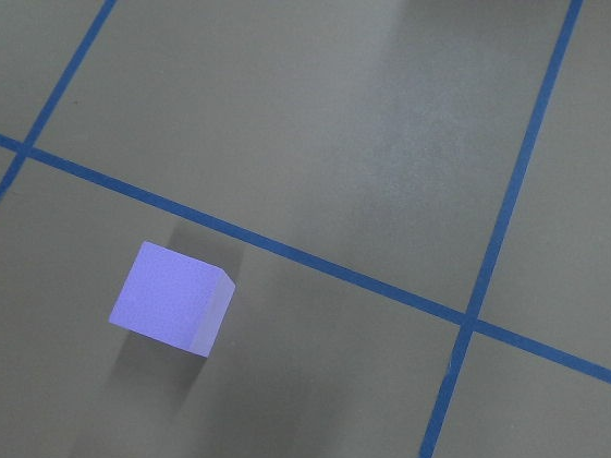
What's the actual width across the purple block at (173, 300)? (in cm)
Around 7.7 cm across.
